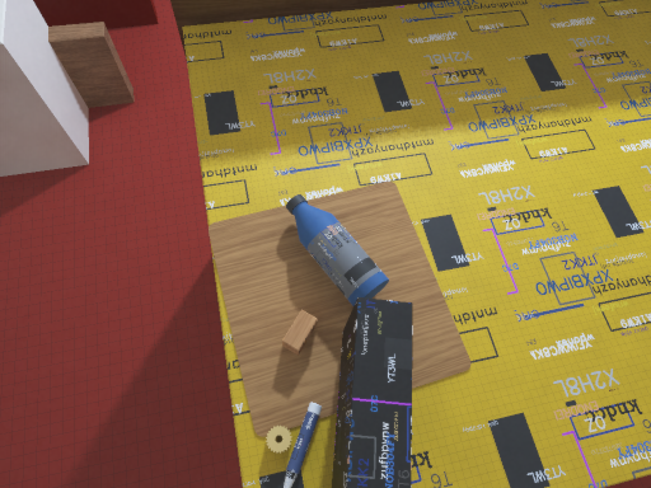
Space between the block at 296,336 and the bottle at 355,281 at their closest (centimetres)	4.9 cm
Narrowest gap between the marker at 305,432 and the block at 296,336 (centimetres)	6.2 cm
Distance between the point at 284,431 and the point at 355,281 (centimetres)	20.5 cm
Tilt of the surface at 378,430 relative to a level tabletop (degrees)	0°
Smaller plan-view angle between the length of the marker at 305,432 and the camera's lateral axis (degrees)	70°
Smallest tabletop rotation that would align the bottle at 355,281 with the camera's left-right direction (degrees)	52°
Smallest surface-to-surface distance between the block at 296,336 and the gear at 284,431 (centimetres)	9.0 cm
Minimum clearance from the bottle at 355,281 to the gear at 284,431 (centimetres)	17.3 cm
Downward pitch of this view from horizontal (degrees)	66°
